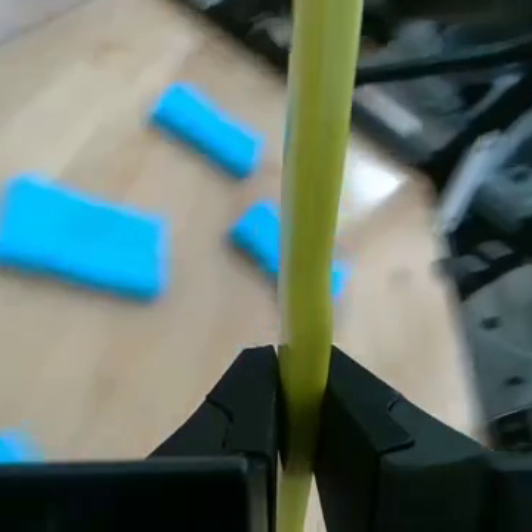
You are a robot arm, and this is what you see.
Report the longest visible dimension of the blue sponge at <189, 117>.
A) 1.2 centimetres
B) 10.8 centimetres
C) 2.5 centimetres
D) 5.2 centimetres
B)
